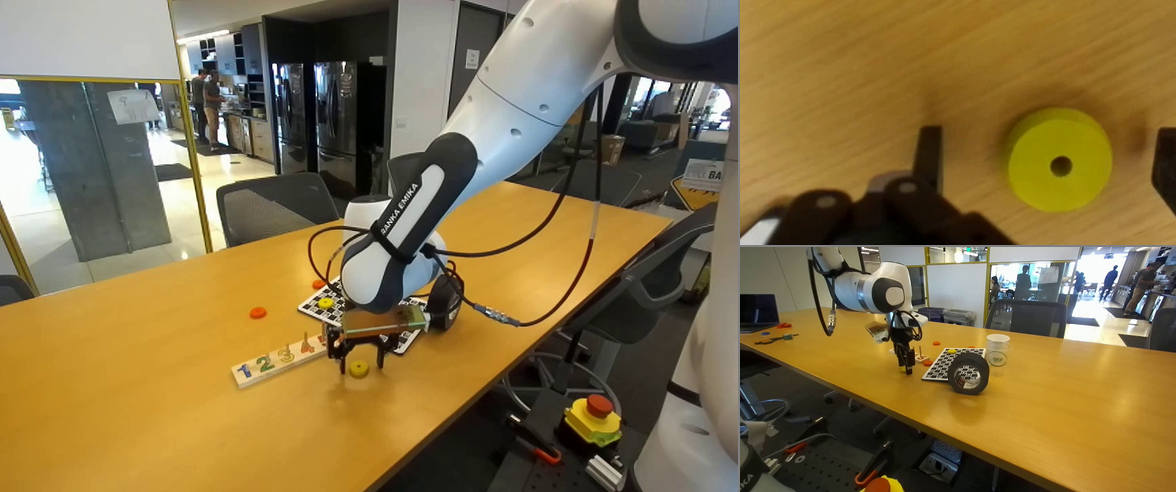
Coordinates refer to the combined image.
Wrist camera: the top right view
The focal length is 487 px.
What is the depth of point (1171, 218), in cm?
17.9
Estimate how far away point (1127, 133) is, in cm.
16.7
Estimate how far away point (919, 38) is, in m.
0.154
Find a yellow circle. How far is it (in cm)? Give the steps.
Pixel: (1038, 183)
Opposite edges: (1005, 165), (1112, 153)
Size in the image = √((1112 - 1005)² + (165 - 153)²) = 108 px
Real size ≈ 3.5 cm
Depth = focal length · real size / size in the image = 487 · 3.5 / 108 = 15.8 cm
